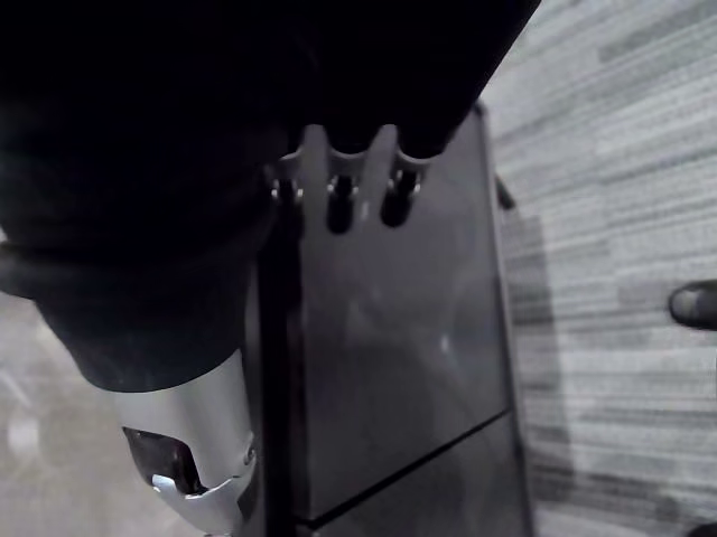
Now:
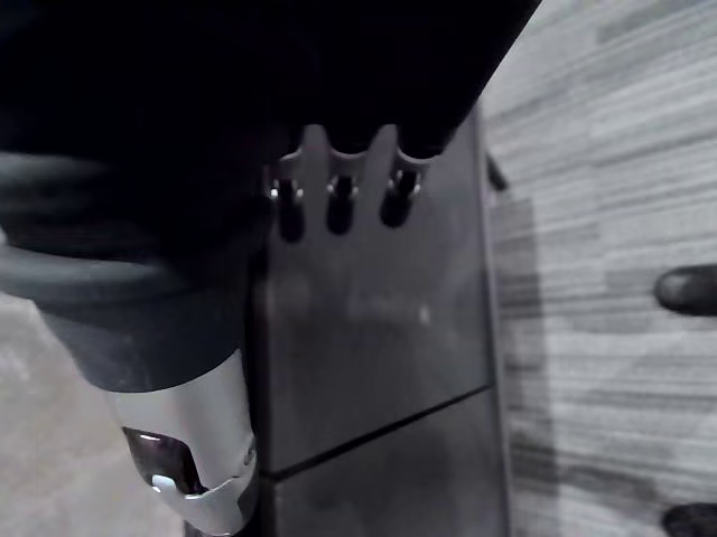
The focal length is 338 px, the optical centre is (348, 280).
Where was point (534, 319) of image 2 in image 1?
[548, 336]
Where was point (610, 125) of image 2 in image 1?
[615, 143]
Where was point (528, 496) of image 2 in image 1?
[549, 520]
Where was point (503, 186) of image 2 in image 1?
[511, 205]
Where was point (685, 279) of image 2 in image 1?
[698, 293]
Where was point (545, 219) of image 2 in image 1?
[554, 237]
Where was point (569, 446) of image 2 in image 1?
[588, 467]
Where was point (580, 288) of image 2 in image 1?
[593, 304]
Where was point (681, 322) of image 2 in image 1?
[696, 337]
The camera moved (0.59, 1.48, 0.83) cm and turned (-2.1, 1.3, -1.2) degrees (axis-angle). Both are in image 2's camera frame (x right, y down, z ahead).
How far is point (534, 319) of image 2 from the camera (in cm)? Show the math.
In image 1: (548, 336)
Lens distortion: small
Corrected for the turn = (548, 336) rotated by (2.1, -1.3, 1.2) degrees = (536, 327)
Shift in y = 327 − 319 = 8 px, too small to triangulate
Depth by eye ≈ 59.2 cm
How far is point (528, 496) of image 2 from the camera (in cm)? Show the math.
In image 1: (549, 520)
Lens distortion: small
Corrected for the turn = (549, 520) rotated by (2.1, -1.3, 1.2) degrees = (529, 503)
Shift in y = 503 − 496 = 7 px, too small to triangulate
Depth by eye ≈ 57.8 cm
